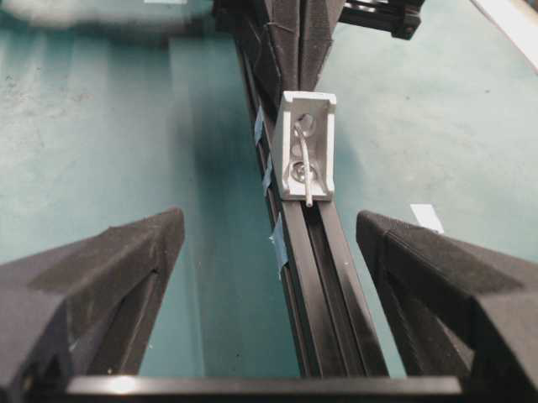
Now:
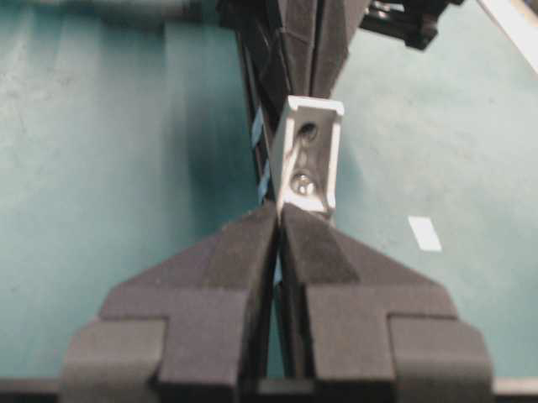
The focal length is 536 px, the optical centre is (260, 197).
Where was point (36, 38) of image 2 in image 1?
[49, 60]
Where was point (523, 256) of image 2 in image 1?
[524, 235]
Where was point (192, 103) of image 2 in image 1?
[198, 111]
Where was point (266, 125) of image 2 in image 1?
[266, 121]
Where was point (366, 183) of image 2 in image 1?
[367, 175]
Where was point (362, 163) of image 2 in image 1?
[363, 156]
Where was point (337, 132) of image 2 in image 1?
[332, 120]
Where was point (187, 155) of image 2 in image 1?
[195, 158]
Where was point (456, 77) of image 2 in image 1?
[452, 71]
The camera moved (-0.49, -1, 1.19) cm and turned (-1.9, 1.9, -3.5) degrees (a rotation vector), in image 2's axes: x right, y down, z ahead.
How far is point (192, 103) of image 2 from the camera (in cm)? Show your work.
Match in image 1: (198, 111)
Lens distortion: small
With the camera's turn undone = (198, 111) rotated by (1.9, -1.9, 3.5) degrees = (185, 88)
Disparity in y = 88 - 103 = -15 px
Pixels from centre = 88 - 197 = -109 px
Depth = (focal length * move down - pixels from centre * move ahead) / disparity = (536 * (-1) - (-109) * 1.19) / (-15) = (-536 - (-129.71)) / (-15) = -406.29 / (-15) = 27.1 cm
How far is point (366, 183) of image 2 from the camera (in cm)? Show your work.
Match in image 1: (367, 175)
Lens distortion: small
With the camera's turn undone = (367, 175) rotated by (1.9, -1.9, 3.5) degrees = (350, 163)
Disparity in y = 163 - 183 = -20 px
Pixels from centre = 163 - 197 = -34 px
Depth = (focal length * move down - pixels from centre * move ahead) / disparity = (536 * (-1) - (-34) * 1.19) / (-20) = (-536 - (-40.46)) / (-20) = -495.54 / (-20) = 24.8 cm
